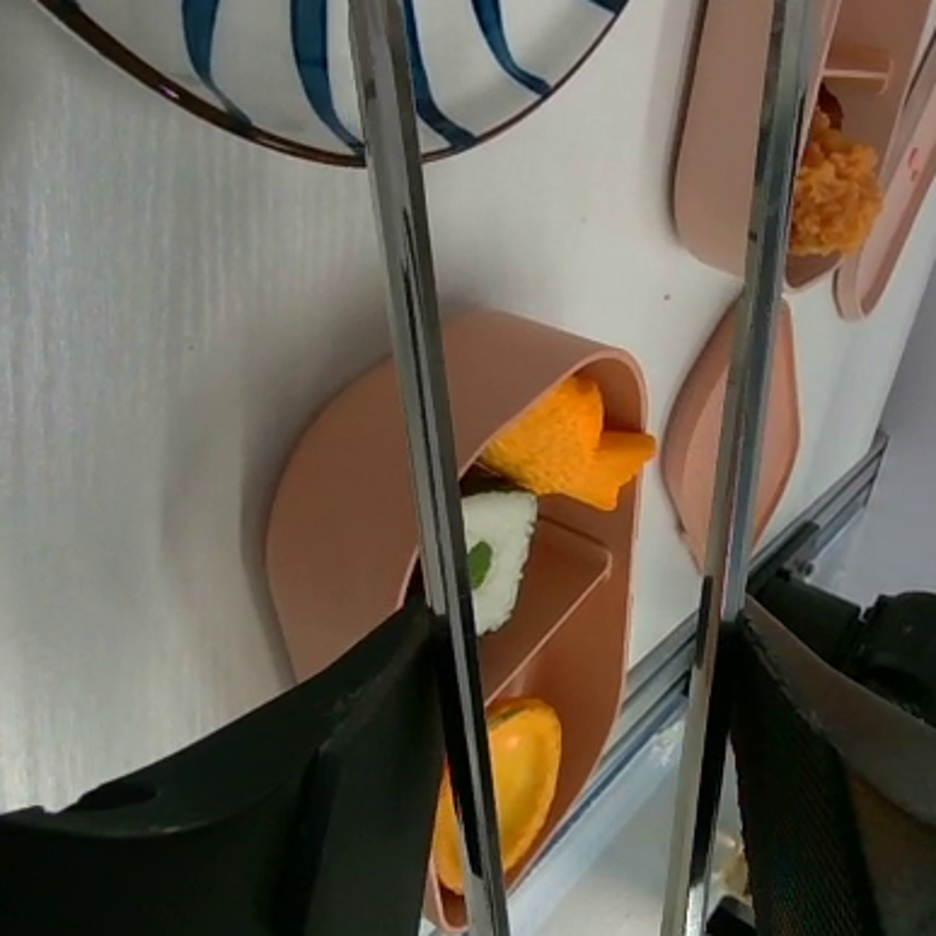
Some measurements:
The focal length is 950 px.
Lateral offset, tool tip to the striped plate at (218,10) in centimetres?
left by 5.5 cm
Along the line the hand is pointing, how far ahead of the fingertips does the striped plate lie in centimetres?
6.4 cm
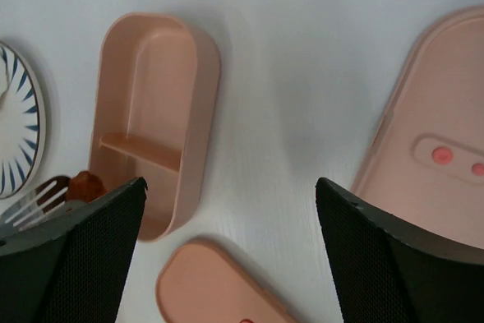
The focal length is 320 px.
Lateral offset, tool tip to the striped plate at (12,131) in centimetres?
left by 27.9 cm
Along the line the hand is pointing, how far ahead of the fingertips does the striped plate lie in centimetres?
18.6 cm
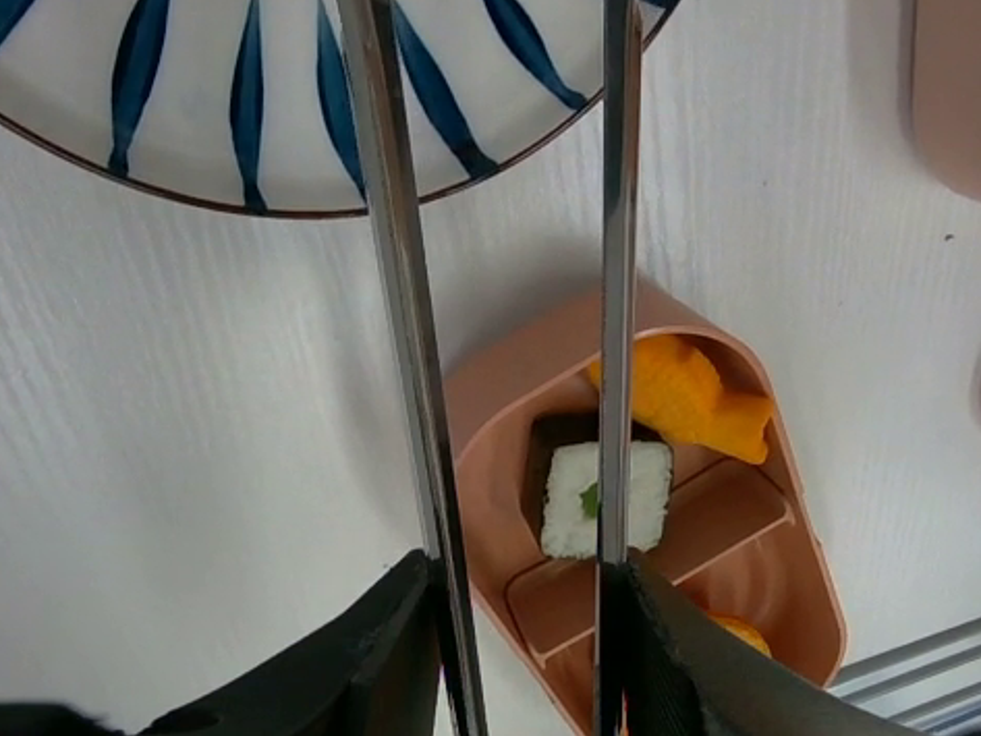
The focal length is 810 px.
Lateral offset, tool tip to the striped plate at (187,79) in centimetres?
left by 7.5 cm
Along the line the hand is pointing, how far ahead of the fingertips does the striped plate lie in centimetres?
9.6 cm
